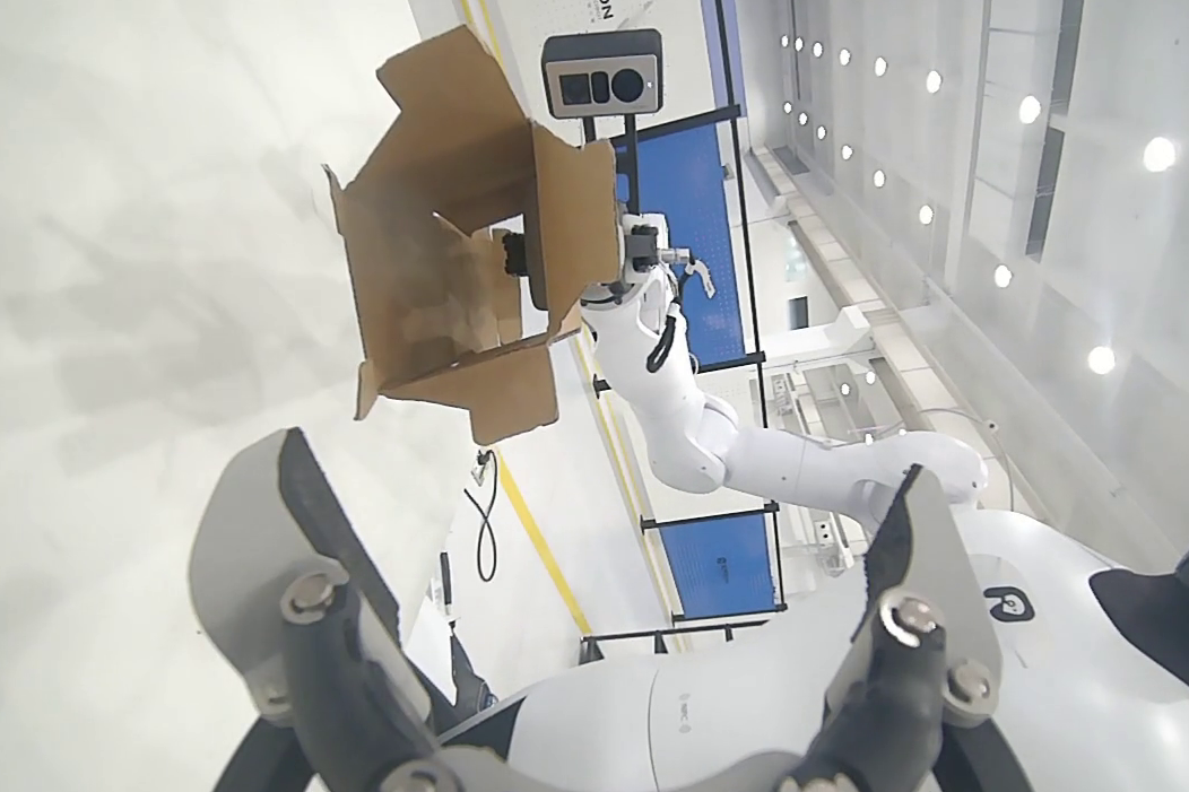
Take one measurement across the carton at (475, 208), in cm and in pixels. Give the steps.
Actual span ~ 13.0 cm
Opposite edges: (453, 29), (504, 435)
Span in pixels = sqrt((504 - 453)**2 + (435 - 29)**2) = 409 px
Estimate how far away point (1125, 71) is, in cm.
318.3
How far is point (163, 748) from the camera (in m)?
0.235
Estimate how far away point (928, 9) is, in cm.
457.5
